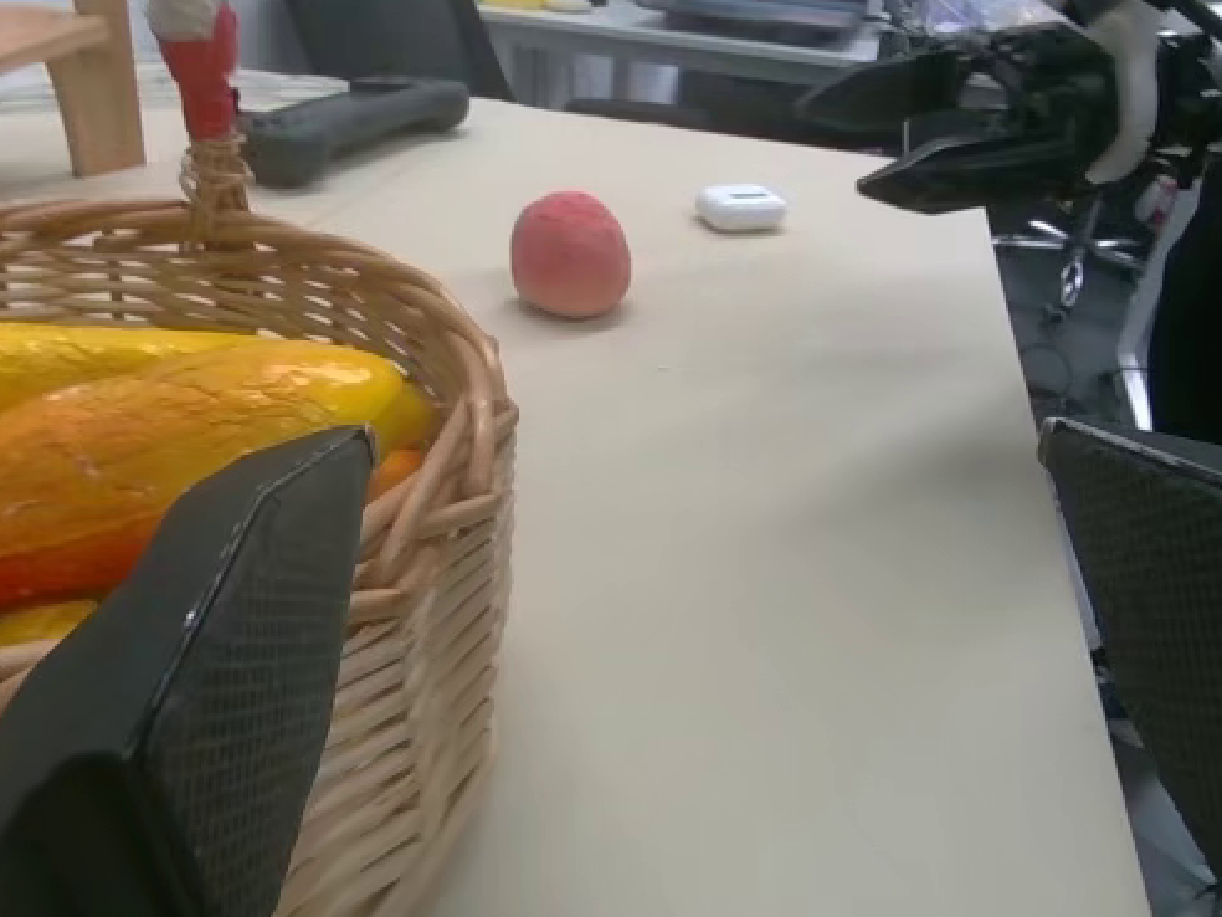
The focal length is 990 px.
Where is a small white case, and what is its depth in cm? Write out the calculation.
Pixel: (743, 209)
Opposite edges: (696, 208), (786, 208)
Span in the image = 786 - 696 = 90 px
Real span ≈ 5.7 cm
Depth = focal length · real span / span in the image = 990 · 5.7 / 90 = 62.7 cm
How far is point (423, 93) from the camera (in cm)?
77.0
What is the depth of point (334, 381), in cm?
22.4
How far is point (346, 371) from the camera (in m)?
0.23
